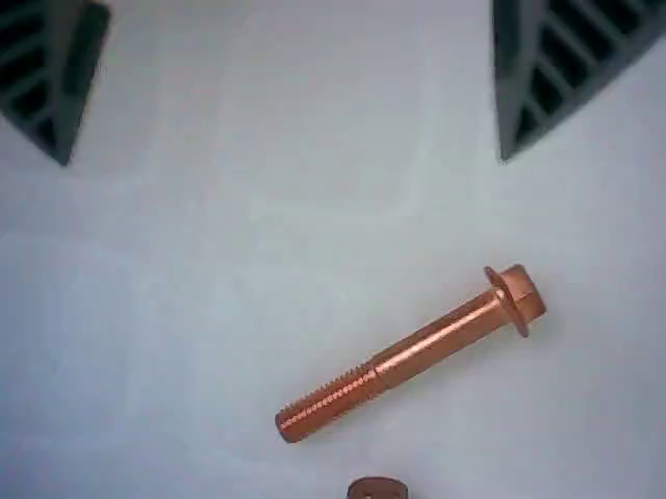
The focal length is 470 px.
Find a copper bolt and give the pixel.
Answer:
[410,355]

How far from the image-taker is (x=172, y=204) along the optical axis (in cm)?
26.1

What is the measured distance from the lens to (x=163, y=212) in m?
0.261

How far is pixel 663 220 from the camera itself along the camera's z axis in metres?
0.259

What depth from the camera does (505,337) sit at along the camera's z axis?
0.261 m
